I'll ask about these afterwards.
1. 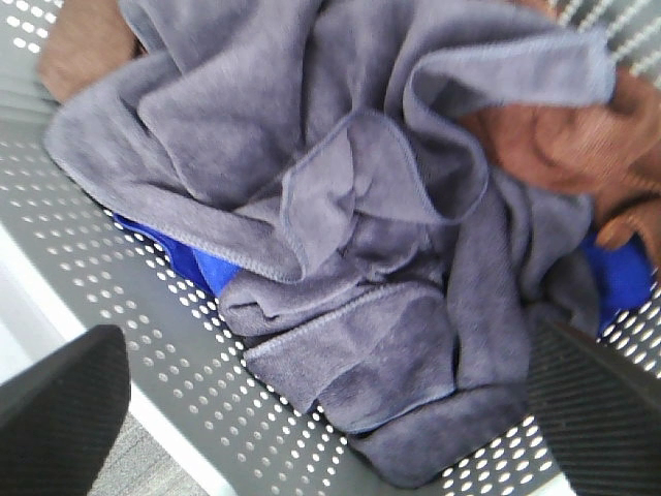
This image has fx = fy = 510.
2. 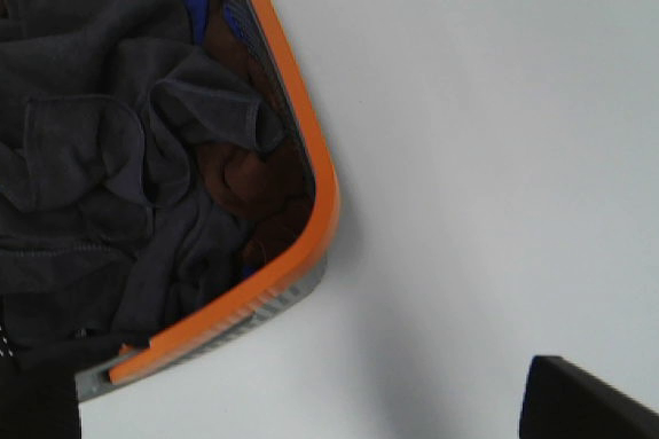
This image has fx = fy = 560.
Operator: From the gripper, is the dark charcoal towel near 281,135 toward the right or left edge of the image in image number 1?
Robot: left
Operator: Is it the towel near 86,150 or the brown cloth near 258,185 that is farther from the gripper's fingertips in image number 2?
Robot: towel
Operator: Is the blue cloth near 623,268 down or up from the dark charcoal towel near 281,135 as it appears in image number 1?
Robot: down
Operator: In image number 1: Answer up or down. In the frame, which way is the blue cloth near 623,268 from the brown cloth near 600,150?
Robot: down
